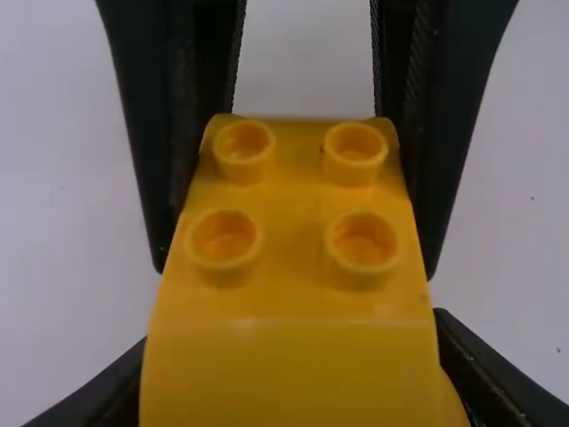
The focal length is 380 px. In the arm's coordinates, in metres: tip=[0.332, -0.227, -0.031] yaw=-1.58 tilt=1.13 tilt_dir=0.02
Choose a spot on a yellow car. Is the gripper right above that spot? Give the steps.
Yellow car: at (296, 282)
Going straight down, the gripper lands at: (306, 335)
Offset right in the picture ~ 0.002 m
Offset up in the picture ~ -0.011 m (measured in the arm's xy plane; from this camera angle, the point appears above the landing spot)
Picture right, in the arm's axes = (cos(yaw), sin(yaw)) = (cos(-1.58), sin(-1.58)) = (-0.009, -1.000)
Picture up, in the arm's axes = (-sin(yaw), cos(yaw)) = (1.000, -0.009)
Move = offset right * picture right + offset up * picture up = 0.002 * (-0.009, -1.000) + (-0.011) * (1.000, -0.009) = (-0.011, -0.002) m
New position = tip + move = (0.332, -0.227) + (-0.011, -0.002) = (0.321, -0.229) m
Distance to move = sqrt((-0.011)**2 + (-0.002)**2) = 0.011 m
Lined up (within 0.02 m)? 0.011 < 0.02, so yes
